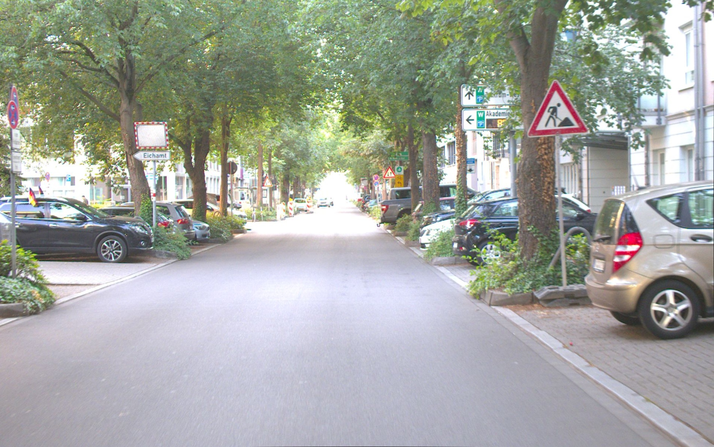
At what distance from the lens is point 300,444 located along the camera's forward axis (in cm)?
803

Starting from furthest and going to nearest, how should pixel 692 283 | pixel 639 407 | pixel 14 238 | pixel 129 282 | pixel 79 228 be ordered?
pixel 79 228 → pixel 129 282 → pixel 14 238 → pixel 692 283 → pixel 639 407

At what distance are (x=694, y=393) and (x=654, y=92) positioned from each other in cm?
2001

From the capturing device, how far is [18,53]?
93.0ft

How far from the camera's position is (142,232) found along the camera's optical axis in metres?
32.5

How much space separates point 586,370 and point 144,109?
980 inches

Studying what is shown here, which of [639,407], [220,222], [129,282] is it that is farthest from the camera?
[220,222]

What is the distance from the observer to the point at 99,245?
1271 inches

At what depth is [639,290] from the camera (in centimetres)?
1296

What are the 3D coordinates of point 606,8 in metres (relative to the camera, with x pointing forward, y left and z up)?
(17.83, -3.52, 2.93)

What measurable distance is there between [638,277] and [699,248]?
2.23 ft

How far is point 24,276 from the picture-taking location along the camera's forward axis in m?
19.1

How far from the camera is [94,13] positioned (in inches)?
1158

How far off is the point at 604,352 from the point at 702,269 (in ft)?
4.34

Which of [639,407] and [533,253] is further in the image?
[533,253]

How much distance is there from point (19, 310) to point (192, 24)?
1707cm

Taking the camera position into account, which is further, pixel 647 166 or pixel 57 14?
pixel 647 166

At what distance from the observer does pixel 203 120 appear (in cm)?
4899

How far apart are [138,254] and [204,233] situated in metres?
10.7

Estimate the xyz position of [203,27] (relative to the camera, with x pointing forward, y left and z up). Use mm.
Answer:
(37628, 4444, 5604)

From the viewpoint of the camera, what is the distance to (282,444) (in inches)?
316

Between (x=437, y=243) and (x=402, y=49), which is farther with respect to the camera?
(x=437, y=243)

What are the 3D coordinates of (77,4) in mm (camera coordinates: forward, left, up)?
(28042, 6103, 4685)
